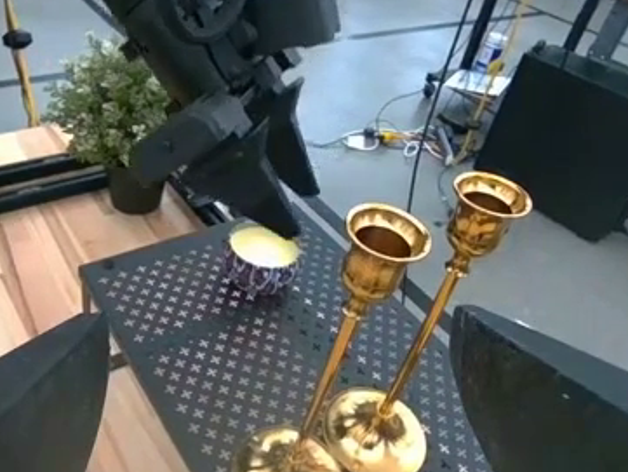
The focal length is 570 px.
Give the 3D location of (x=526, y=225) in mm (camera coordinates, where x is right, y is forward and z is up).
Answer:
(845, 2434, 42)

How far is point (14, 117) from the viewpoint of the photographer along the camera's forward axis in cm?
229.0

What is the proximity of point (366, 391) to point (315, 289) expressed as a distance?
0.345 feet

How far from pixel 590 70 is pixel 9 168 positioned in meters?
2.191

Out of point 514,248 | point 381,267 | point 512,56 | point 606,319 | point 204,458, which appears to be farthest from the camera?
point 512,56

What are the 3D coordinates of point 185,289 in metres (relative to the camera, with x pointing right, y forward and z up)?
(-0.102, 0.436, -0.043)

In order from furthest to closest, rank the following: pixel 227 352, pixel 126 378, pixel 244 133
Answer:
pixel 126 378 > pixel 227 352 > pixel 244 133

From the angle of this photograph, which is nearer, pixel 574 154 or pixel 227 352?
pixel 227 352

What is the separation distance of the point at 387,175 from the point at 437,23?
7.206ft

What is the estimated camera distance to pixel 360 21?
4.022 meters

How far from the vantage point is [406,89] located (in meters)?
3.255

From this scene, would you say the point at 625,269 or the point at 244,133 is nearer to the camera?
the point at 244,133

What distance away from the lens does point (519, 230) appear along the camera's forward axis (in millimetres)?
2401

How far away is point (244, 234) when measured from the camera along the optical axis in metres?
0.453

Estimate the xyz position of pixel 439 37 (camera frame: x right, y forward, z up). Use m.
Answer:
(0.833, 3.995, 1.351)

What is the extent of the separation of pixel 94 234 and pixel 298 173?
1.213ft

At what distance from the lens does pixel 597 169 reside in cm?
229.0

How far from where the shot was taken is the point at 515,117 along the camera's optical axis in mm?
2418

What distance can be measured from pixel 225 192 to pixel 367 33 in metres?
3.796

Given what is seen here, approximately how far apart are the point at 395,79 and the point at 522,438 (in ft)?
11.159

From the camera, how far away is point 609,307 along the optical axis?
2139mm

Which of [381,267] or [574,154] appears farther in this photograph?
[574,154]

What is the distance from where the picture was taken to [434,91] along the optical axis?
3221 millimetres
